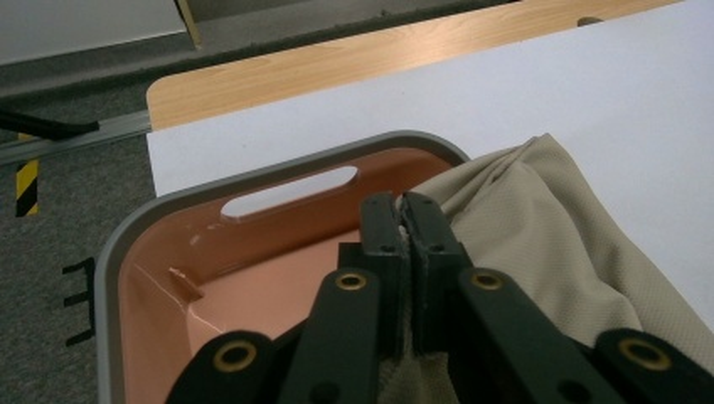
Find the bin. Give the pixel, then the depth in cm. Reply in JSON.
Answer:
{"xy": [278, 174], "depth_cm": 19.7}

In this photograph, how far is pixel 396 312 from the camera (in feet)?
0.265

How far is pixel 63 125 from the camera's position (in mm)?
1034

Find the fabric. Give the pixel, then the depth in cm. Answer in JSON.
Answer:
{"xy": [558, 236], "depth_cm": 13.4}

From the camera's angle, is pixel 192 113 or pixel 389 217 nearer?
pixel 389 217

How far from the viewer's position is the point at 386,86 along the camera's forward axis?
36.4 cm

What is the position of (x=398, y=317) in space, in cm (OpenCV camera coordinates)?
(0.9, 2.5, 8.1)

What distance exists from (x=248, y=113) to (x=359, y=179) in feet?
0.517

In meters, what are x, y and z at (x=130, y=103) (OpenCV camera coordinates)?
(-0.723, -0.315, 1.156)

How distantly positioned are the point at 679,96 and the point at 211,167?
47.7 cm

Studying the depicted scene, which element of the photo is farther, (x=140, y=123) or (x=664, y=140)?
(x=140, y=123)

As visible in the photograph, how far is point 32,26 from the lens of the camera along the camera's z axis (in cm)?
103.7

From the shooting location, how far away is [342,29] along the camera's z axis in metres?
1.409

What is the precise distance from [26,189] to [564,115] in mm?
1260

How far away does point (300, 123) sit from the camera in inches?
13.05

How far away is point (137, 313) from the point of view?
0.576ft

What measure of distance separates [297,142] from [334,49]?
16.2cm

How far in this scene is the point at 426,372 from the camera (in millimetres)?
81

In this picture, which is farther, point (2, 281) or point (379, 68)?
point (2, 281)
